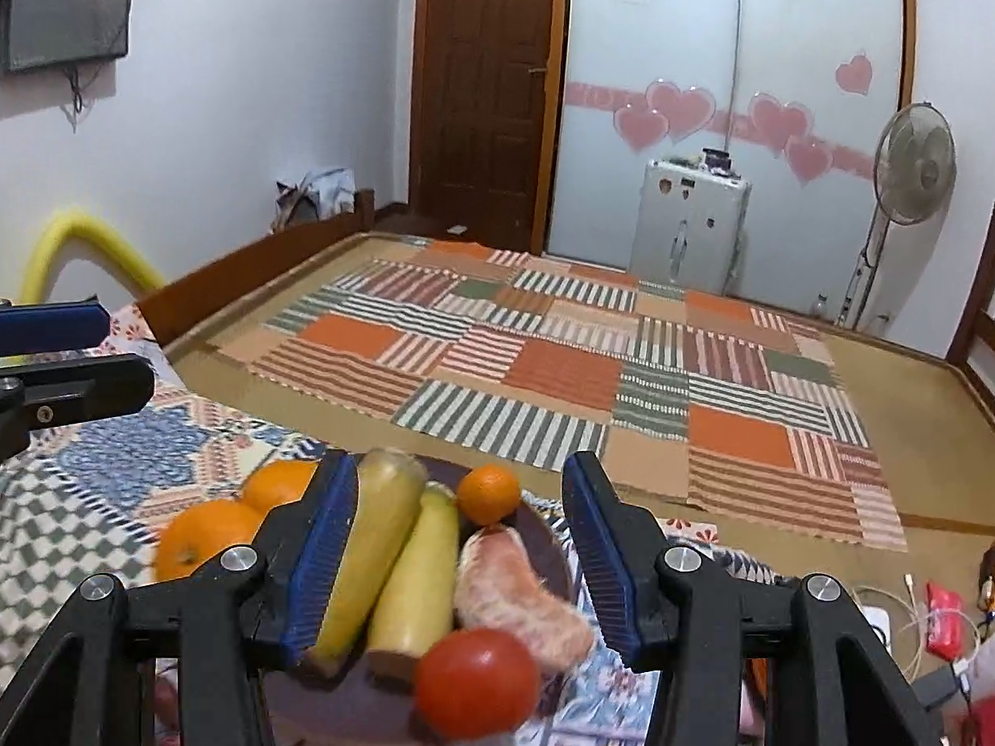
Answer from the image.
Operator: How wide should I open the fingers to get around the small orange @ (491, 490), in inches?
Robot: Just about 1.4 in.
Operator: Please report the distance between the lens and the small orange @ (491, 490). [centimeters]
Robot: Approximately 26.5 cm.
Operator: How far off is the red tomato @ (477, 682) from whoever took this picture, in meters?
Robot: Roughly 0.147 m from the viewpoint.
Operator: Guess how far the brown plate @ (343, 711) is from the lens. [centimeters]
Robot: That's 17.0 cm.
